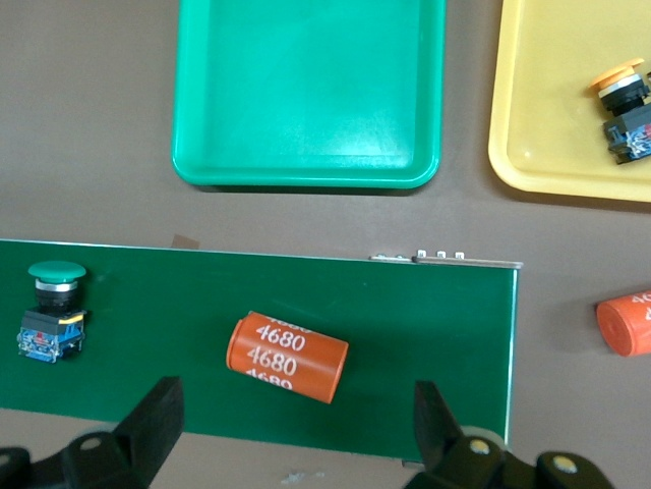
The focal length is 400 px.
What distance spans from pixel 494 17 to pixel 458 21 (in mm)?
33

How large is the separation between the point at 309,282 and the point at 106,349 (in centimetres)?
18.7

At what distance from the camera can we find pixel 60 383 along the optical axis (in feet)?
1.109

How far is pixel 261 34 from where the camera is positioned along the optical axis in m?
0.394

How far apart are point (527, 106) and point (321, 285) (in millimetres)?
248

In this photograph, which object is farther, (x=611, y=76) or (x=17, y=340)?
(x=17, y=340)

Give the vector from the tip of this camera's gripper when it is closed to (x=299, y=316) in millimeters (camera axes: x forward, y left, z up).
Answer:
(148, 12, 4)

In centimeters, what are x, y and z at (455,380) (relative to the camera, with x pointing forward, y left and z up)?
(29.5, -9.6, -10.1)

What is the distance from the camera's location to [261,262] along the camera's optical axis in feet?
1.039

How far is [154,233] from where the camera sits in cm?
40.7

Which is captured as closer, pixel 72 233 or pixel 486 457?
pixel 486 457

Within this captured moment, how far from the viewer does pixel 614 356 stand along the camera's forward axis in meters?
0.342

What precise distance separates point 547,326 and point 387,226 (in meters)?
0.169

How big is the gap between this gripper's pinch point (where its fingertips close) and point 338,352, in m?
0.071

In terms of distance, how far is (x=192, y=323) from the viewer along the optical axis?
32.4 cm

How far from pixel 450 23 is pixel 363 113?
115 mm

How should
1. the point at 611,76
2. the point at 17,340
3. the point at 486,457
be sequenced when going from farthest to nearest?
the point at 17,340 → the point at 611,76 → the point at 486,457

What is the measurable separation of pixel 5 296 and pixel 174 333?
6.46 inches

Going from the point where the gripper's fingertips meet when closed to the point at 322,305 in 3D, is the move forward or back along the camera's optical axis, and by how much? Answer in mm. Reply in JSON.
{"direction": "forward", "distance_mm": 145}

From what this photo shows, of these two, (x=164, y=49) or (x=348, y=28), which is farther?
(x=164, y=49)

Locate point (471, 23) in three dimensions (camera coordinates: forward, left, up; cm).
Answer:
(36.4, -13.4, 20.7)

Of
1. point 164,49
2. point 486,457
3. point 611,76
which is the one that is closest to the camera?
point 486,457

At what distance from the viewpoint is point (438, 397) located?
0.435ft

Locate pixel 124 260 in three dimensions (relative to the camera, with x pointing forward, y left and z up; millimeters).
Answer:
(334, 174, -12)

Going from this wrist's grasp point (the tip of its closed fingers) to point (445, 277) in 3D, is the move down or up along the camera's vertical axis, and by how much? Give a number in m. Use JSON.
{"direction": "up", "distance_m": 0.036}

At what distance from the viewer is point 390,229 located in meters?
0.372

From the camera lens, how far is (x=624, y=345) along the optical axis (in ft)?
1.037
